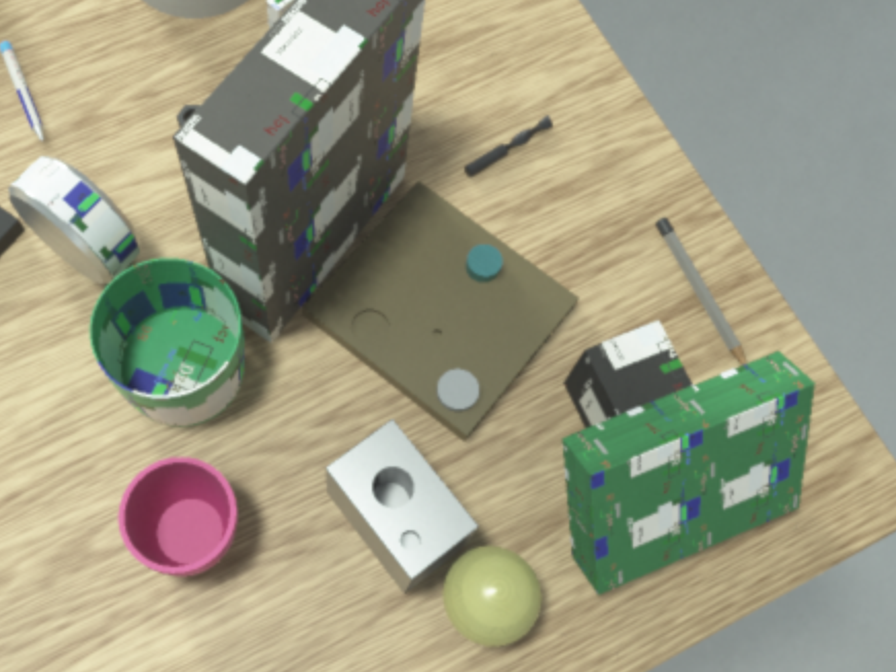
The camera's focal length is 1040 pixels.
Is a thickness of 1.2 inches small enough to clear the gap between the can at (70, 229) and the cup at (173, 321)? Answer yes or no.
no
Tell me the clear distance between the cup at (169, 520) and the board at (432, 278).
4.9 inches
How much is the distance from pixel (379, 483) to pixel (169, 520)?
5.2 inches
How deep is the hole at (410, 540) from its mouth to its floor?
0.4 inches
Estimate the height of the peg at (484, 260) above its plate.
0.4 inches
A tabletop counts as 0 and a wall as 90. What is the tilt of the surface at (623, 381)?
0°
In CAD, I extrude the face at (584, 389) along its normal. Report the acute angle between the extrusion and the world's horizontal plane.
0°
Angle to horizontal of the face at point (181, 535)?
0°
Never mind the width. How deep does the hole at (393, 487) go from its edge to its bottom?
1.6 inches
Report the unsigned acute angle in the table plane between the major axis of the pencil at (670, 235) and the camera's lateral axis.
65°
